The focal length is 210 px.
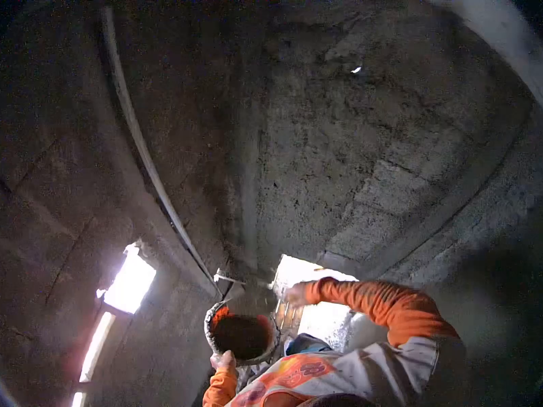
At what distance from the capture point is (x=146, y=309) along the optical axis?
0.636 m

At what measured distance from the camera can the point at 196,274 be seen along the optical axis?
3.400ft

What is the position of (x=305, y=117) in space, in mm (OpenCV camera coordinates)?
(92, -234, 528)

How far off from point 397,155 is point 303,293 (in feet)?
1.506

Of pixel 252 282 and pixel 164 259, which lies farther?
pixel 252 282

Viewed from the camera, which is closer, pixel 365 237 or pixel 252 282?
pixel 365 237

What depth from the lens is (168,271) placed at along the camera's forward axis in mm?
755

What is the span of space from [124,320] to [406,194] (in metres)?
1.060

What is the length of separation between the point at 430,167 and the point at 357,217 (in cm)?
35.2

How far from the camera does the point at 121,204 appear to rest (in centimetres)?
42.1

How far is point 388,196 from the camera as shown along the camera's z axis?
0.627 meters

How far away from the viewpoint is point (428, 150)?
1.484 feet

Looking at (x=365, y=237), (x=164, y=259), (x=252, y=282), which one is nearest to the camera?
(x=164, y=259)

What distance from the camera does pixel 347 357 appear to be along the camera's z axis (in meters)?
0.238

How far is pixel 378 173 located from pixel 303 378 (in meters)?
0.569

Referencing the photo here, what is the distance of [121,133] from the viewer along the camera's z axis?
1.160 feet

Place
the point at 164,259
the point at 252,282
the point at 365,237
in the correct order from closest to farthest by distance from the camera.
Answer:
the point at 164,259 → the point at 365,237 → the point at 252,282

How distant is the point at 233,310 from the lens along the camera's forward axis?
1657 millimetres

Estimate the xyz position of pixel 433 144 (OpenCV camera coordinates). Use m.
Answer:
(0.451, -0.170, 0.435)

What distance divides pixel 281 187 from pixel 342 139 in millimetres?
313

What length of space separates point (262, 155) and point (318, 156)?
0.614 feet

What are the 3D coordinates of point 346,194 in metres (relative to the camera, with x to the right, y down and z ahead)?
(0.259, -0.031, 0.688)
